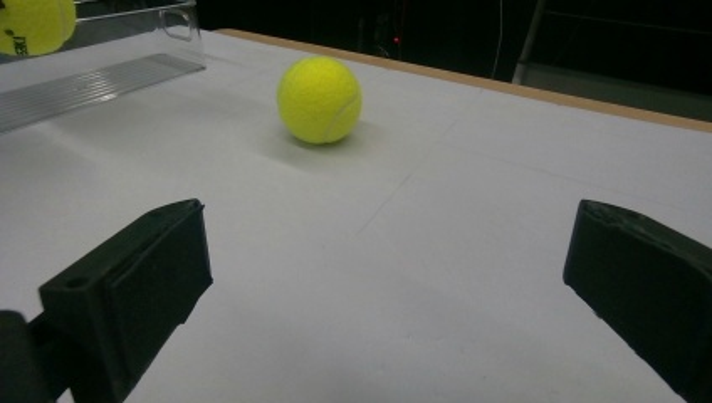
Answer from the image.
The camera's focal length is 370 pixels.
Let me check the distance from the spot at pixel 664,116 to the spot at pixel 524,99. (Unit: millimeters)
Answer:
152 millimeters
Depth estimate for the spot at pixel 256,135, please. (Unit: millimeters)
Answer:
I'd estimate 307 millimeters.
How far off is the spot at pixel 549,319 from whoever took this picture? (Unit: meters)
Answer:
Approximately 0.172 meters.
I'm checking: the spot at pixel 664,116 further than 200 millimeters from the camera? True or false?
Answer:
True
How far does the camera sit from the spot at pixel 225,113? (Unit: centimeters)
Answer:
Close to 33.9 centimeters.
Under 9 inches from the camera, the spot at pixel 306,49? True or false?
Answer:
False
